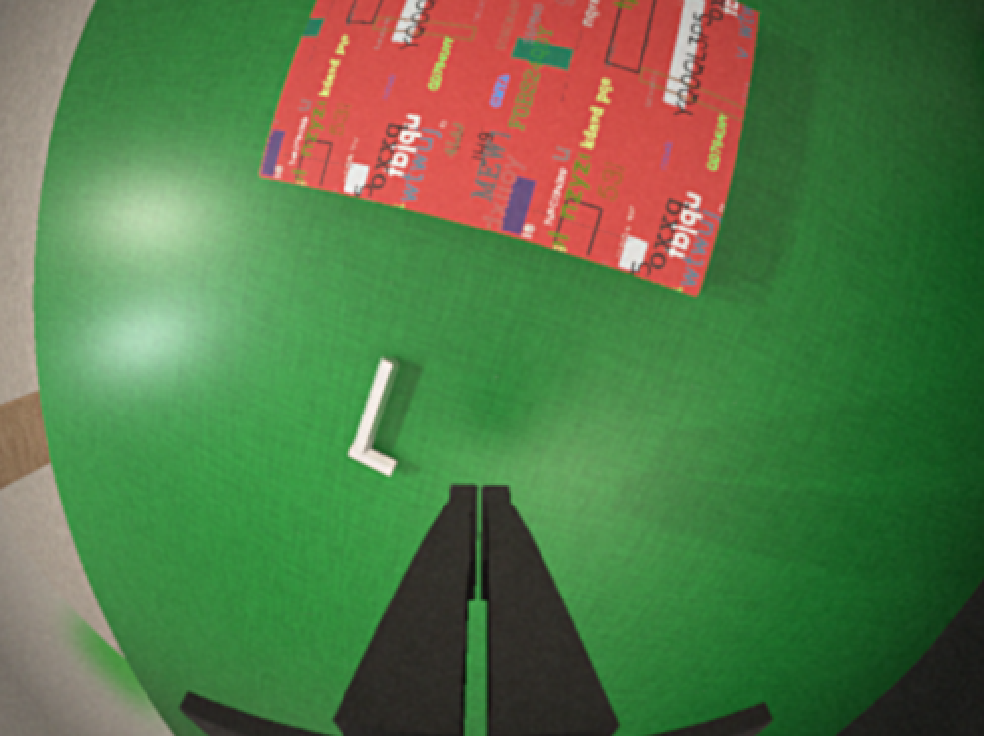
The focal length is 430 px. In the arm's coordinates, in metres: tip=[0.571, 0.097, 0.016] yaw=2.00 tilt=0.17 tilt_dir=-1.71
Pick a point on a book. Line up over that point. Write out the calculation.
Book: at (523, 95)
Where the gripper would land: (492, 459)
Gap right in the image ≈ 0.009 m
Gap up in the image ≈ 0.145 m
Image right, in the arm's axes = (cos(yaw), sin(yaw)) = (cos(2.00), sin(2.00)) = (-0.416, 0.909)
Image up, in the arm's axes = (-sin(yaw), cos(yaw)) = (-0.909, -0.416)
Move = gap right × image right + gap up × image up = 0.009 × (-0.416, 0.909) + 0.145 × (-0.909, -0.416) = (-0.136, -0.052) m
Goal = tip + move = (0.571, 0.097) + (-0.136, -0.052) = (0.435, 0.045) m
Distance to move = √((-0.136)² + (-0.052)²) = 0.146 m
Lined up already (within 0.02 m)? 0.146 ≥ 0.02, so no
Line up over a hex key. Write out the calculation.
Hex key: at (375, 418)
Where the gripper would land: (492, 459)
Gap right in the image ≈ -0.052 m
Gap up in the image ≈ 0.017 m
Image right, in the arm's axes = (cos(yaw), sin(yaw)) = (cos(2.00), sin(2.00)) = (-0.416, 0.909)
Image up, in the arm's axes = (-sin(yaw), cos(yaw)) = (-0.909, -0.416)
Move = gap right × image right + gap up × image up = -0.052 × (-0.416, 0.909) + 0.017 × (-0.909, -0.416) = (0.006, -0.054) m
Goal = tip + move = (0.571, 0.097) + (0.006, -0.054) = (0.577, 0.043) m
Distance to move = √(0.006² + (-0.054)²) = 0.054 m
Lined up already (within 0.02 m)? 0.054 ≥ 0.02, so no
